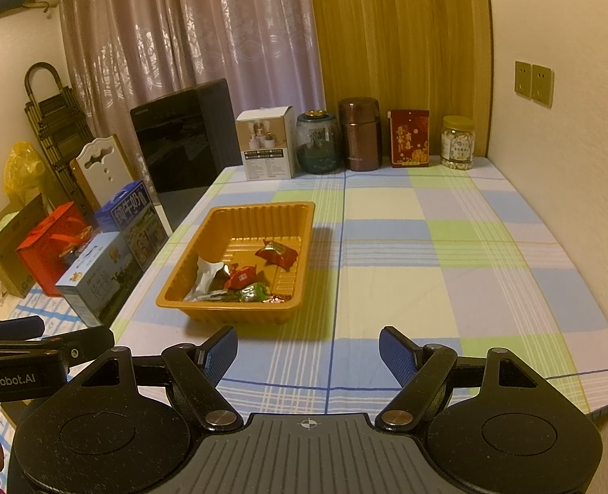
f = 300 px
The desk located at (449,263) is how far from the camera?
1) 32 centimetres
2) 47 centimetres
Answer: 2
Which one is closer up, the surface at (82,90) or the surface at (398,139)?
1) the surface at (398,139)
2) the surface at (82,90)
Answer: 1
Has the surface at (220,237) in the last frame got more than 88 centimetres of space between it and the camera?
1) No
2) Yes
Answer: 1
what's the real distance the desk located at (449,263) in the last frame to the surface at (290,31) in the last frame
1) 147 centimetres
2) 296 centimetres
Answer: 1
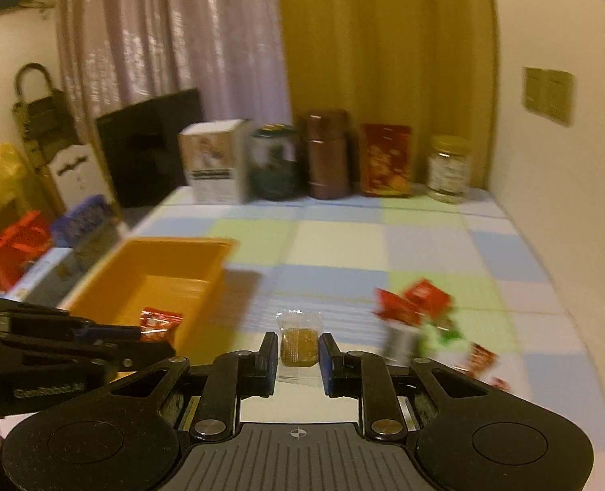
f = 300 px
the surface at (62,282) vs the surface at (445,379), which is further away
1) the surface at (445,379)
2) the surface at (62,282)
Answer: 2
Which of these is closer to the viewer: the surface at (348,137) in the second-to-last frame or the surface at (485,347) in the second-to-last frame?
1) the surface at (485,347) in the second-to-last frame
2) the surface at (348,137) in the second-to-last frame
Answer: 1
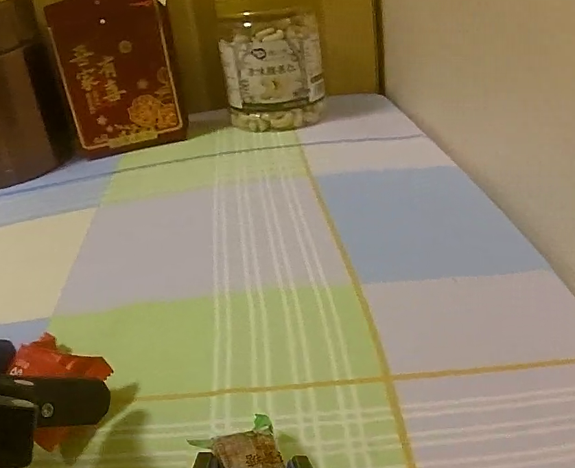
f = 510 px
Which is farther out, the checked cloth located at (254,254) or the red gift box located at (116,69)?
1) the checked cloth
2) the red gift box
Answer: 2
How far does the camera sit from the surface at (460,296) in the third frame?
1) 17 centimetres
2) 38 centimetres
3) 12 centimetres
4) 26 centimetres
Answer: 4
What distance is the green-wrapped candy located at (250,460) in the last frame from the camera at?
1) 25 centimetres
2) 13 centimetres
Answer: 2
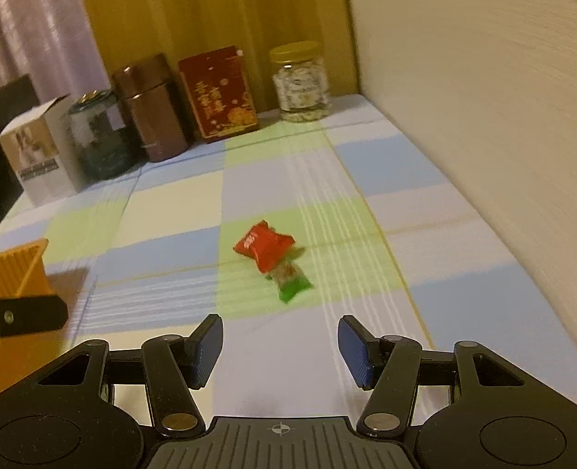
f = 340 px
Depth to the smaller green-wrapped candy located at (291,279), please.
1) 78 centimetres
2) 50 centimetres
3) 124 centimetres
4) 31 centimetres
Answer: 4
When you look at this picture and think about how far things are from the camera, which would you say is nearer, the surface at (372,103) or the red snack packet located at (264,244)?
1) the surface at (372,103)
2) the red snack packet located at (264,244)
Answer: 2
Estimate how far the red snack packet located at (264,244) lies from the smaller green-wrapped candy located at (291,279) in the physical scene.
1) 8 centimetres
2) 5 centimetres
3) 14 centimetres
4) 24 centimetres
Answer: 2
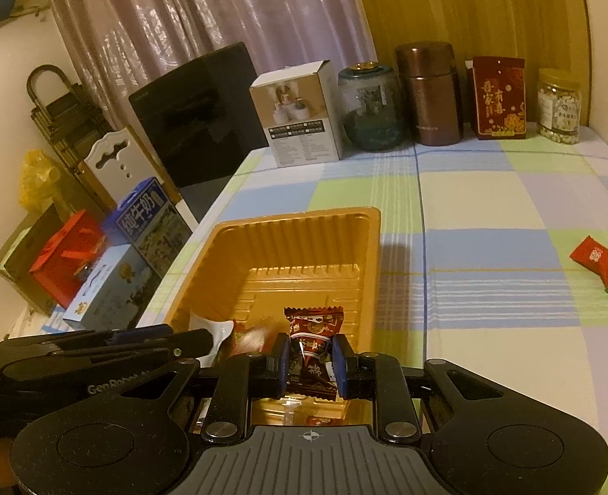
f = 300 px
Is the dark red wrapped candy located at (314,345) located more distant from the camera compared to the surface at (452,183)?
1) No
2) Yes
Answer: 1
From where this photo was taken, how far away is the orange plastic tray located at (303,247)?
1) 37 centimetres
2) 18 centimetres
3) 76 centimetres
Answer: 1
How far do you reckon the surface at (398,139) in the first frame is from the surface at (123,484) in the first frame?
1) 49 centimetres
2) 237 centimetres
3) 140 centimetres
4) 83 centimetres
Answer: 4
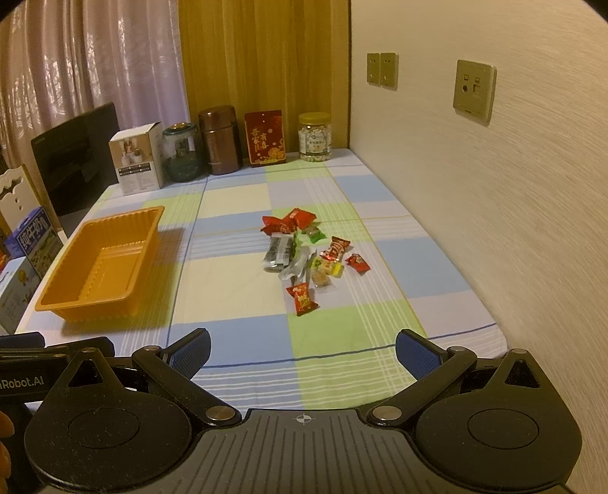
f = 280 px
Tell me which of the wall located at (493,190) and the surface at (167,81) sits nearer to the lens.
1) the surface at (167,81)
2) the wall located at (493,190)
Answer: 2
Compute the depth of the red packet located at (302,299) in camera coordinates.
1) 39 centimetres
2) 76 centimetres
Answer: 1
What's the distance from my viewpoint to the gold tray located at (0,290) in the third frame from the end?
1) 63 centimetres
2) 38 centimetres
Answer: 2
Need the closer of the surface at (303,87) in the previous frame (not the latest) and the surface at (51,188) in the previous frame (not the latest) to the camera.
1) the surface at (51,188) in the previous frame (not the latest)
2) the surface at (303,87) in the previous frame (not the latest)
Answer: 2
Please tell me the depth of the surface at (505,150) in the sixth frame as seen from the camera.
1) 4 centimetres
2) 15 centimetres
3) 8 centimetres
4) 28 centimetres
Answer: 4
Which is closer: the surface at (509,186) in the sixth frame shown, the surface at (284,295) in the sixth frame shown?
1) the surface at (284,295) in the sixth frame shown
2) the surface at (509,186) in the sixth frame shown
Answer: 2
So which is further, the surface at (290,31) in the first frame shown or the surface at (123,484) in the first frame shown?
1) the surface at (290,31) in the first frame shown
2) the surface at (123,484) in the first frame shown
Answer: 1
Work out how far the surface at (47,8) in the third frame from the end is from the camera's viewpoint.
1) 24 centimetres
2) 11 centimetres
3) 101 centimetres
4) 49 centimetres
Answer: 3
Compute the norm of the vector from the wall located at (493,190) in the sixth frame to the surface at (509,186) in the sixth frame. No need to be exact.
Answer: 3 centimetres
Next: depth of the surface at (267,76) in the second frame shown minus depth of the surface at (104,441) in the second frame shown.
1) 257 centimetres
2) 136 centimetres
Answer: 2
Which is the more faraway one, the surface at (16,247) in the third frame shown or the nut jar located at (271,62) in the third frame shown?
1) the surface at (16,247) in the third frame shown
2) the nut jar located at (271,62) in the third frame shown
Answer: 2
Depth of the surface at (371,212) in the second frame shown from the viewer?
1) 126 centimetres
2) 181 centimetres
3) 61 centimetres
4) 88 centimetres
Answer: 3
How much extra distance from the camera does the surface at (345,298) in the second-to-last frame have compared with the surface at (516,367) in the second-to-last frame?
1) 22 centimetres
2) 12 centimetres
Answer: 2
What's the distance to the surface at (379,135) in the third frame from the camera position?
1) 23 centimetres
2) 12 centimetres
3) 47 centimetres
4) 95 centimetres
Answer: 3
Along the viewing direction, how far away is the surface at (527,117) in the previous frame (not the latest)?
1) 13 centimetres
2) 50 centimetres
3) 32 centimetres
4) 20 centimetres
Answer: 2
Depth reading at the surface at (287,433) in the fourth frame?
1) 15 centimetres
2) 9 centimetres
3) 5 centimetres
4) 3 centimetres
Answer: 3
